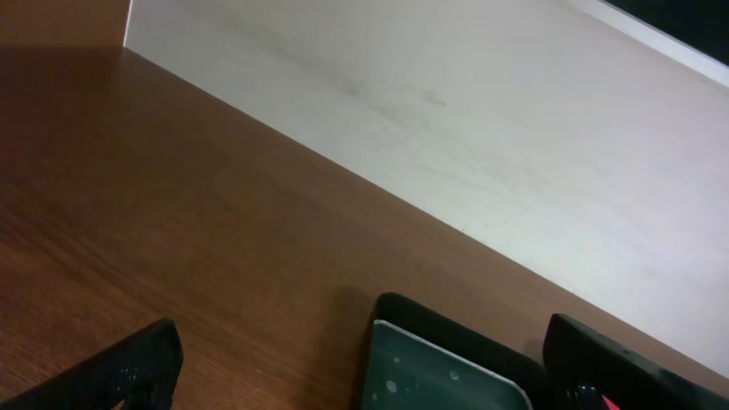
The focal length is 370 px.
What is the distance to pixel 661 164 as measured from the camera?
1.769ft

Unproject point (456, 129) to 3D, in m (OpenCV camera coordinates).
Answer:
(0.141, -0.120, 0.582)

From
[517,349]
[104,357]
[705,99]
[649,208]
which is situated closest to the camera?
[104,357]

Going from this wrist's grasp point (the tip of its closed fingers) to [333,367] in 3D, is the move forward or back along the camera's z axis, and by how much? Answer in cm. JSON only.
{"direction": "forward", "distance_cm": 20.4}

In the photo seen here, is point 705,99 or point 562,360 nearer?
point 562,360

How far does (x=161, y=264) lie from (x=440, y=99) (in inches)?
17.42

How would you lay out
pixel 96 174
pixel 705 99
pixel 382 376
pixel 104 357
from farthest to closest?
1. pixel 705 99
2. pixel 96 174
3. pixel 382 376
4. pixel 104 357

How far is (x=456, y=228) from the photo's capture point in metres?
0.644

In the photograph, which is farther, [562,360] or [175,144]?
[175,144]

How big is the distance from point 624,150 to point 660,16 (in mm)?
185

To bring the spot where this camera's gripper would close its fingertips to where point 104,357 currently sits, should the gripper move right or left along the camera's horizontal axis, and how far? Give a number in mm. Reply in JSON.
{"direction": "left", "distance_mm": 50}

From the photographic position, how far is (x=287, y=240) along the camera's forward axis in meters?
0.408

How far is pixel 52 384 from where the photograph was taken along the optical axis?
0.062 meters

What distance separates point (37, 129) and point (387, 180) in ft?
1.500

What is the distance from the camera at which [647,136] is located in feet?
1.735

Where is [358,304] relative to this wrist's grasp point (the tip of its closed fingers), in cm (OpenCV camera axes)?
(-0.7, 6.6, 28.0)

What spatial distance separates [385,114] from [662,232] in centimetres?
47.4

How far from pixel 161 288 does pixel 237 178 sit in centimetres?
20.3

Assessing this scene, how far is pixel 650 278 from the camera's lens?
605mm

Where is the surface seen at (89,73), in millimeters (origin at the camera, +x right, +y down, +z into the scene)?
(-386, -184, 510)

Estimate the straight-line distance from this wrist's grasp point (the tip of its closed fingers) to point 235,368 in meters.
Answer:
0.207

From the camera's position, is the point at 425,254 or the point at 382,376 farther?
the point at 425,254

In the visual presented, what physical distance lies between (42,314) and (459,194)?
0.538 metres

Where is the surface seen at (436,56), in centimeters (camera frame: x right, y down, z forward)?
(10.5, -22.2, 54.8)

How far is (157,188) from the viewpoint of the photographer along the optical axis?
1.250 ft

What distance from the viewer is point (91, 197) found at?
1.080 ft

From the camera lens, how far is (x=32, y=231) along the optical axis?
10.87 inches
